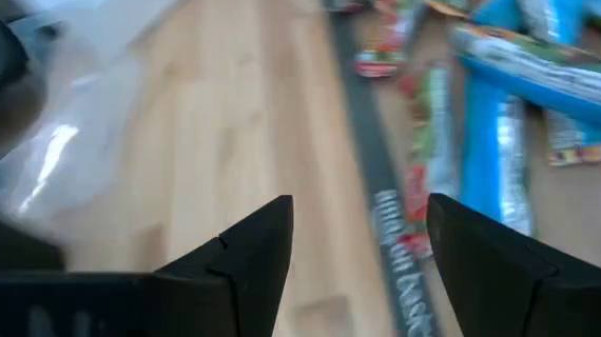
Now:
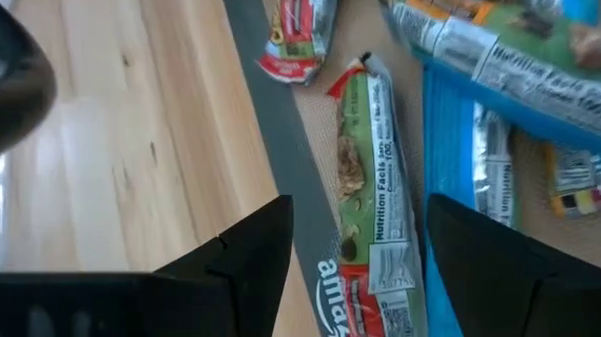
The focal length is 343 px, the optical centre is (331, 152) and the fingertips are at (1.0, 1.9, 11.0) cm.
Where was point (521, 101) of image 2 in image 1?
[530, 82]
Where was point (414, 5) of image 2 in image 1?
[469, 29]
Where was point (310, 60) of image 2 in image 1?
[393, 64]
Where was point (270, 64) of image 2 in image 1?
[363, 66]
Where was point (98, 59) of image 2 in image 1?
[219, 59]
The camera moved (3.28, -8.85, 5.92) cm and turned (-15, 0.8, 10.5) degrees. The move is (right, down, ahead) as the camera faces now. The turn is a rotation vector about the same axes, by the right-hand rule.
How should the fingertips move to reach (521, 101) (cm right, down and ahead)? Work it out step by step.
Match in image 1: (530, 82)
Lens distortion: small
Without the rotation = (530, 82) rotated by (15, -0.8, -10.5) degrees = (519, -58)
Disparity in y = -58 - 101 = -159 px
Pixels from centre = -58 - 152 = -210 px
Depth = (focal length × move down - pixels from centre × move ahead) / disparity = (343 × (-8.85) - (-210) × 5.92) / (-159) = (-3035.55 - (-1243.2)) / (-159) = -1792.35 / (-159) = 11.3 cm
Right of the camera = (x - centre x) × depth / focal length = (521 - 331) × 11.3 / 343 = 6.3 cm
Down from the camera = (y - centre y) × depth / focal length = (101 - 152) × 11.3 / 343 = -1.7 cm
Offset = (right, down, depth) - fingertips = (6.3, -1.7, 11.3) - (1.0, 1.9, 11.0) = (5.3, -3.6, 0.3) cm
Is that point where the fingertips would close? no
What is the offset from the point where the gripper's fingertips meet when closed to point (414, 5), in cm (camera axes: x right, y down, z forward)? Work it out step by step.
Match in image 1: (469, 29)
Lens distortion: small
Without the rotation = (469, 29) rotated by (15, -0.8, -10.5) degrees = (447, -112)
Disparity in y = -112 - 5 = -117 px
Pixels from centre = -112 - 152 = -264 px
Depth = (focal length × move down - pixels from centre × move ahead) / disparity = (343 × (-8.85) - (-264) × 5.92) / (-117) = (-3035.55 - (-1562.88)) / (-117) = -1472.67 / (-117) = 12.6 cm
Right of the camera = (x - centre x) × depth / focal length = (414 - 331) × 12.6 / 343 = 3.0 cm
Down from the camera = (y - centre y) × depth / focal length = (5 - 152) × 12.6 / 343 = -5.4 cm
Offset = (right, down, depth) - fingertips = (3.0, -5.4, 12.6) - (1.0, 1.9, 11.0) = (2.0, -7.3, 1.6) cm
Is that point where the fingertips would close? no
